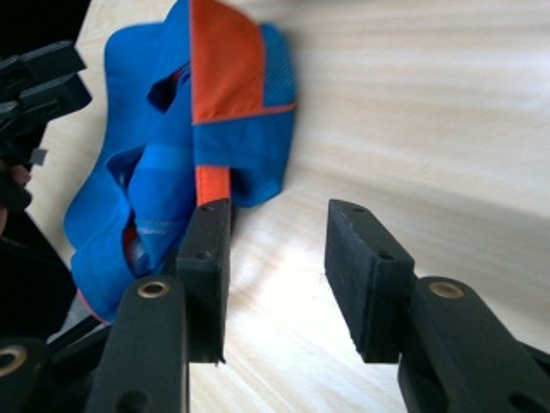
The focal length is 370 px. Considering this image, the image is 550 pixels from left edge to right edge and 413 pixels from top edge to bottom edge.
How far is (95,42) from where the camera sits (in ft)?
1.31

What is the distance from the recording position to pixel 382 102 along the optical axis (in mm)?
165

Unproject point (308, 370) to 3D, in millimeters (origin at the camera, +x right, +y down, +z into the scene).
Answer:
(14, 70, 160)

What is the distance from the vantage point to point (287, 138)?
0.19 m

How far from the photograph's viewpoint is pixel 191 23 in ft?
0.56

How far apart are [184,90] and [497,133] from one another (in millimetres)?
146

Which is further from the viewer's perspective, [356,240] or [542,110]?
[542,110]

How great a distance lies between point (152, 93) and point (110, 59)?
79mm

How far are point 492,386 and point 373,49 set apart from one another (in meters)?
0.16

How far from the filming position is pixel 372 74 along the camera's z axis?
0.17 meters

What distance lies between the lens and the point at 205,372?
196 mm

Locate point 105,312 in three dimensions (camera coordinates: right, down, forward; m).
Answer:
(-0.102, 0.064, 0.217)

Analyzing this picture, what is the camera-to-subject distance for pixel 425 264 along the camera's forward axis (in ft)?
0.46

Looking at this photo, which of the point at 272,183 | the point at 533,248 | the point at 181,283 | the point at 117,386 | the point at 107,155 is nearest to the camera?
the point at 117,386

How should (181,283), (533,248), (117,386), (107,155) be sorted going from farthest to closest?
(107,155)
(533,248)
(181,283)
(117,386)

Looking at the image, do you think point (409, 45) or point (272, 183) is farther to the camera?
point (272, 183)

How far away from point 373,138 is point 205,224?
101mm

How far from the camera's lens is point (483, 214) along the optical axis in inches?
5.20

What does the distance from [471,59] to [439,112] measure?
0.072 ft

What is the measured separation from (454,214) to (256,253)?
0.305 feet

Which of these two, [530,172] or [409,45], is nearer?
[530,172]

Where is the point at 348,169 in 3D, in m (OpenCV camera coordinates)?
(0.032, -0.016, 0.168)

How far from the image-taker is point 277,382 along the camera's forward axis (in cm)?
16.8
